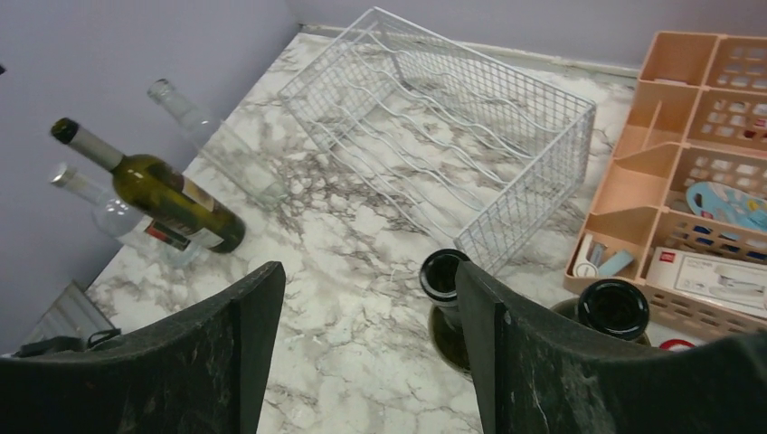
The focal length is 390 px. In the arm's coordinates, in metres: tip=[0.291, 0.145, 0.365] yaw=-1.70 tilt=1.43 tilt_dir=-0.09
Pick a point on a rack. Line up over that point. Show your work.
Rack: pixel (691, 157)
Going straight down, the gripper lands at: (450, 357)
Offset right in the image ≈ 0.253 m
Offset up in the image ≈ 0.201 m
Image right, in the arm's axes = (cos(yaw), sin(yaw)) = (cos(-1.70), sin(-1.70)) = (-0.129, -0.992)
Image up, in the arm's axes = (-sin(yaw), cos(yaw)) = (0.992, -0.129)
Move = offset right * image right + offset up * image up = 0.253 * (-0.129, -0.992) + 0.201 * (0.992, -0.129) = (0.167, -0.277) m
Goal = tip + move = (0.291, 0.145) + (0.167, -0.277) = (0.458, -0.132) m
Distance to move = sqrt(0.167^2 + (-0.277)^2) = 0.323 m
Lined up to begin with (within 0.02 m)? 0.323 >= 0.02, so no
